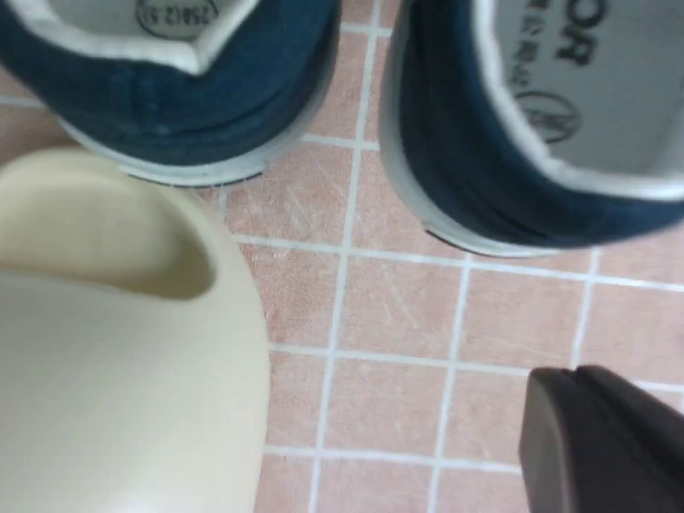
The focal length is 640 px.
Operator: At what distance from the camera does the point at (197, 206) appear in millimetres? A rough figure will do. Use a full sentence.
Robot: The point at (197, 206) lies at roughly 220 mm from the camera.
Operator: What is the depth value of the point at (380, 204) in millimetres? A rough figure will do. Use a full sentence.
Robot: The camera is separated from the point at (380, 204) by 236 mm.
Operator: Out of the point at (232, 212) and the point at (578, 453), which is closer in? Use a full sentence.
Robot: Between the point at (232, 212) and the point at (578, 453), the lens is nearest to the point at (578, 453).
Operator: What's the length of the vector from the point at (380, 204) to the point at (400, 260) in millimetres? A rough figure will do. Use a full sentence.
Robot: The 3D distance between the point at (380, 204) and the point at (400, 260) comes to 22 mm.
